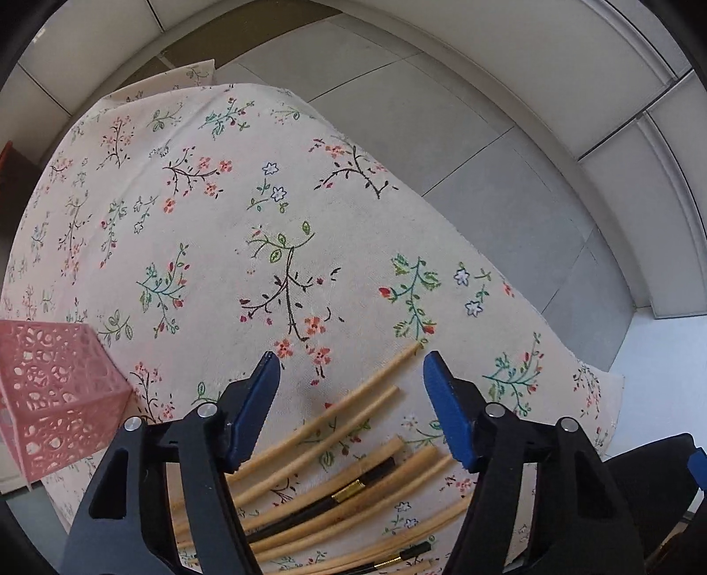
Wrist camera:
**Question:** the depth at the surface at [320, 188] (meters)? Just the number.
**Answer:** 0.15

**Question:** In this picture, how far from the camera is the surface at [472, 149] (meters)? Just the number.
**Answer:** 0.45

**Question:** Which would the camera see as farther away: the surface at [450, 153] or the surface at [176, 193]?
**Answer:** surface at [450, 153]

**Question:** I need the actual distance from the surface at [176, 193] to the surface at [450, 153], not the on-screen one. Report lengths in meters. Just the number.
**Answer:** 0.46

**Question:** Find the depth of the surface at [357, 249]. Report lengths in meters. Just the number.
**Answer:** 0.14

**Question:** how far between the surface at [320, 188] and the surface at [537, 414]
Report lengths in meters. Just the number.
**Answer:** 0.20

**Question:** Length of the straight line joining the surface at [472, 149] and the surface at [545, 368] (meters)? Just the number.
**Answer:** 0.46

